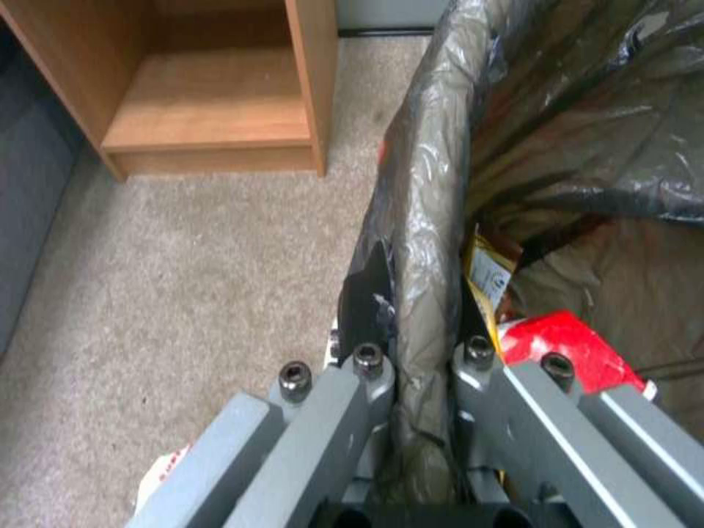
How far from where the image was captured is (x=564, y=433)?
6.6cm

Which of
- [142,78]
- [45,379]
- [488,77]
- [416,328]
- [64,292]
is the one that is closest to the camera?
[416,328]

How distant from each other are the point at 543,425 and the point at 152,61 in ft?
2.772

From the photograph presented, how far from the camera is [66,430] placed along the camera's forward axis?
19.33 inches

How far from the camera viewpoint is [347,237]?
58.5 cm

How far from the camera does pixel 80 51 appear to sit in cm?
57.6

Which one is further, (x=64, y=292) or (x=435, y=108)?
(x=64, y=292)

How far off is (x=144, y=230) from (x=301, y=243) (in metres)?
0.286

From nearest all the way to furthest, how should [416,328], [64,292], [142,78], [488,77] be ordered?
[416,328]
[488,77]
[64,292]
[142,78]

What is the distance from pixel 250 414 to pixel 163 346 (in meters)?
0.529

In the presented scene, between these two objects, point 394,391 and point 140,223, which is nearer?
point 394,391

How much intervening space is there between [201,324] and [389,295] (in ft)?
1.624

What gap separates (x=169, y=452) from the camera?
47.1 cm

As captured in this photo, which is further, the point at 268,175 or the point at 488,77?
the point at 268,175

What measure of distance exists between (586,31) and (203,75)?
26.82 inches

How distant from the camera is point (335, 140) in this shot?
67.8cm

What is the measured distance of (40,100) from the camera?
62.6 centimetres

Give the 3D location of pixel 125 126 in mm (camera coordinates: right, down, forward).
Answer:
(-409, -193, 640)

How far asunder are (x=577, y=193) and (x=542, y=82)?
7.3 centimetres

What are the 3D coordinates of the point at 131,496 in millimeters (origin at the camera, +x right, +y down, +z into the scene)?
(-280, 217, 451)

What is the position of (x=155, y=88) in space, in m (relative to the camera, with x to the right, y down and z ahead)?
(-0.375, -0.259, 0.678)

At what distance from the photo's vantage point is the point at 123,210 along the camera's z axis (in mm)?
648

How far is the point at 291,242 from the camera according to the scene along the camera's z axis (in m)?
0.591
